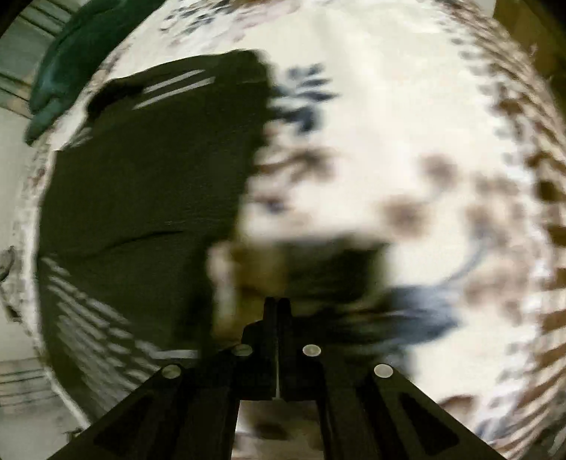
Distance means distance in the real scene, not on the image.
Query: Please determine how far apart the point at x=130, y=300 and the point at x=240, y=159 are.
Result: 12.3 centimetres.
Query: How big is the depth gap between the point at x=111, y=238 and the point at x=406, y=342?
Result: 5.1 centimetres.
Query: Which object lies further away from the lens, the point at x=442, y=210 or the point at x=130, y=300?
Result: The point at x=130, y=300.
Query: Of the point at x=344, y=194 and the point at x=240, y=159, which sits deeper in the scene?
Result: The point at x=240, y=159.
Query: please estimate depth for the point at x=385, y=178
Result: 10.7 centimetres.
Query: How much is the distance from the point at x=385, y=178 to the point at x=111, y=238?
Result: 18.9 centimetres.
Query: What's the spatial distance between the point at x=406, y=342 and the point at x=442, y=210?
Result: 6.7 centimetres.
